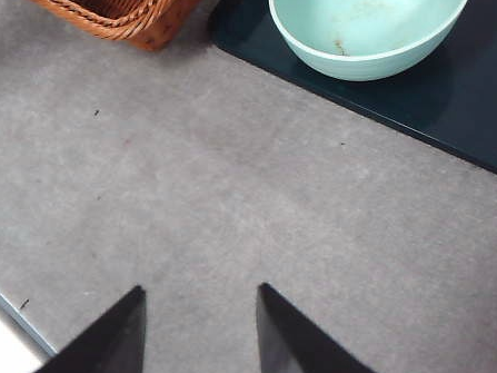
Which side border of the image, right or left, has less space between it and the brown wicker basket @ (143, 16)?
=> left
If this photo were placed immediately to the right of another photo, would the black rectangular tray @ (473, 99) be closer to the join than to this photo's outer edge?
=> no
After turning this image 90 degrees to the right, is the brown wicker basket @ (143, 16) in the top or bottom half?
=> top
